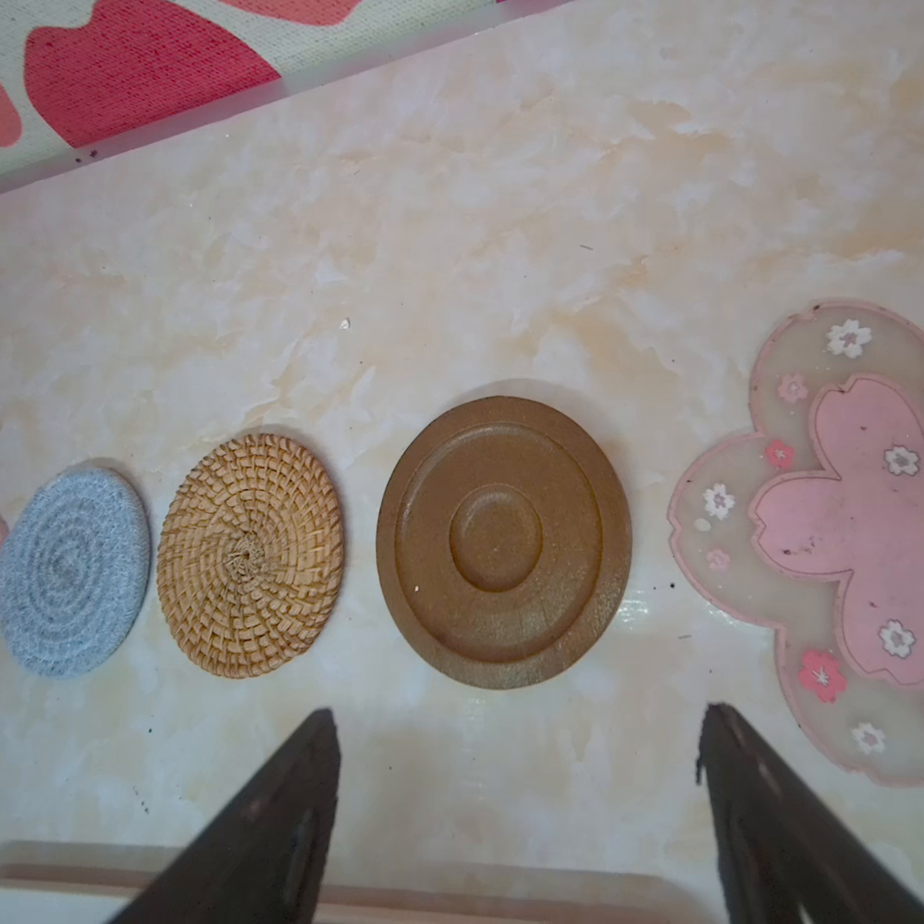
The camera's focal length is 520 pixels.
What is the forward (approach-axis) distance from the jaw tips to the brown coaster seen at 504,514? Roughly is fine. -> Something like 12cm.
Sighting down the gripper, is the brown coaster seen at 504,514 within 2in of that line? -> yep
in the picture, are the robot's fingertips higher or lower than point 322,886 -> In the picture, the robot's fingertips appear higher than point 322,886.
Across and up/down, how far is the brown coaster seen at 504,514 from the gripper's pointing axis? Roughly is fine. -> Move 1cm left and 3cm down.
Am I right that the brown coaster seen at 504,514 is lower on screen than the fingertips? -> Nope.
